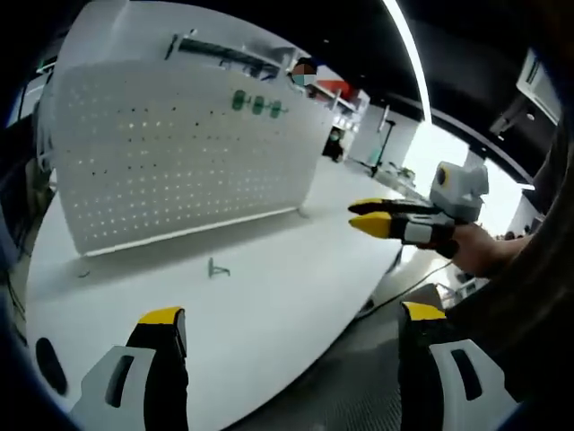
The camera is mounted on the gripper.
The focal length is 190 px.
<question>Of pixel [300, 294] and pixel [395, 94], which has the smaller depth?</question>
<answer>Pixel [300, 294] is the nearer one.</answer>
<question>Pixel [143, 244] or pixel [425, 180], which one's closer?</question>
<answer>pixel [143, 244]</answer>
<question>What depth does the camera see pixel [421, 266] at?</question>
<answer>Estimated at 211.3 centimeters.</answer>
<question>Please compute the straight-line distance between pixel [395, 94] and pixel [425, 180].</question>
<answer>Around 243.0 centimeters, point to point.</answer>
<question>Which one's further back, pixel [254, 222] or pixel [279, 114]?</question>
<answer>It's pixel [254, 222].</answer>
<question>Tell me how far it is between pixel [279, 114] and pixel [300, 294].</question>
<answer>approx 41.1 centimeters</answer>
